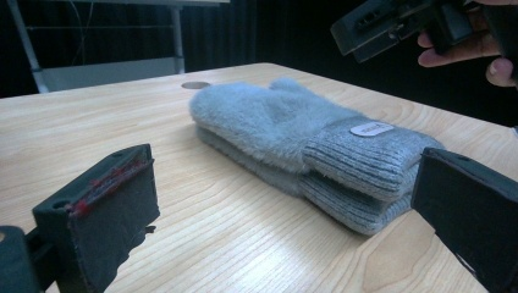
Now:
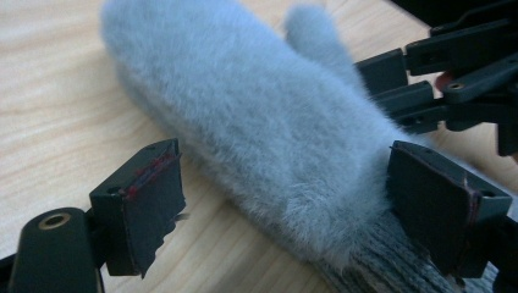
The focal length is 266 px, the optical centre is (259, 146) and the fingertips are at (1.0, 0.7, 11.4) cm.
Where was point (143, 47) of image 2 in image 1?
[205, 107]
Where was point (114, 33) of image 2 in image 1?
[194, 106]
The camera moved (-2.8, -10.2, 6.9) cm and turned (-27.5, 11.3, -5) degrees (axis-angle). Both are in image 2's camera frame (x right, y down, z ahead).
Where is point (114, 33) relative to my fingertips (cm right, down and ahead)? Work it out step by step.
Match in image 1: (194, 106)
Lens distortion: small
Corrected for the turn = (194, 106) rotated by (27.5, -11.3, 5) degrees = (122, -70)
Disparity in y = -70 − 33 = -103 px
Pixels from centre = -70 − 146 = -216 px
Depth = (focal length × move down − pixels from centre × move ahead) / disparity = (266 × (-10.2) − (-216) × 6.9) / (-103) = (-2713.2 − (-1490.4)) / (-103) = -1222.8 / (-103) = 11.9 cm
Right of the camera = (x − centre x) × depth / focal length = (114 − 259) × 11.9 / 266 = -6.5 cm
Down from the camera = (y − centre y) × depth / focal length = (33 − 146) × 11.9 / 266 = -5.1 cm
Offset = (right, down, depth) − fingertips = (-6.5, -5.1, 11.9) − (1.0, 0.7, 11.4) = (-7.5, -5.8, 0.5) cm
Between the fingers? no
